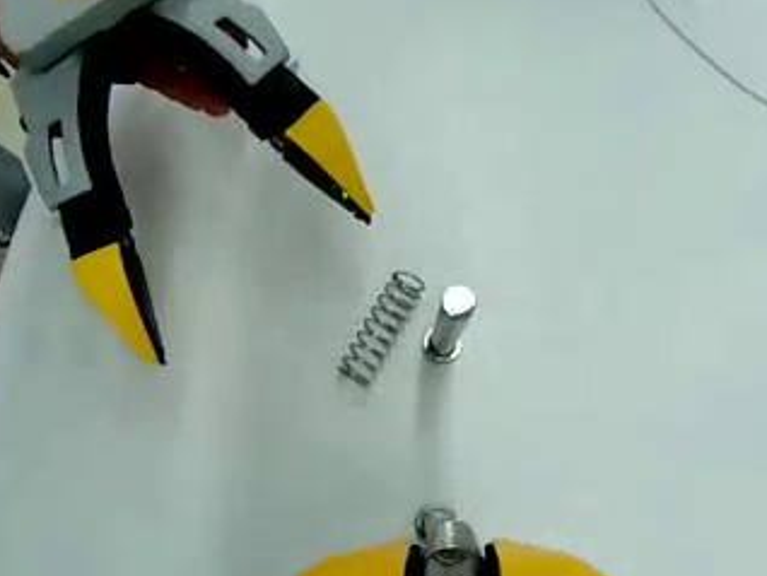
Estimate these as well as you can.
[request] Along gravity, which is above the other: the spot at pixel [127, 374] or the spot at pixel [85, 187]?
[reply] spot at pixel [85, 187]
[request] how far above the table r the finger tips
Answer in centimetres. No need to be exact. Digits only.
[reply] 8
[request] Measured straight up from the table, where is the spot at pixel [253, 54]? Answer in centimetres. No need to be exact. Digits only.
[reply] 8
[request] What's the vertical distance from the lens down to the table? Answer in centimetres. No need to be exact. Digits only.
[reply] 22
